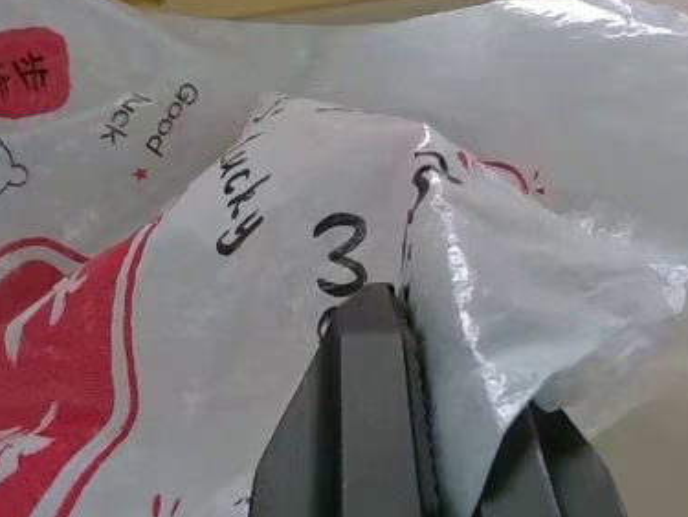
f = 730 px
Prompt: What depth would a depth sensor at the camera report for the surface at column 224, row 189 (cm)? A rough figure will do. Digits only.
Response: 14

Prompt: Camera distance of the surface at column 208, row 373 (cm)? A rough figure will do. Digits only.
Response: 13

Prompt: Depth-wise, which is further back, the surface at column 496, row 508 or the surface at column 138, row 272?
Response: surface at column 138, row 272

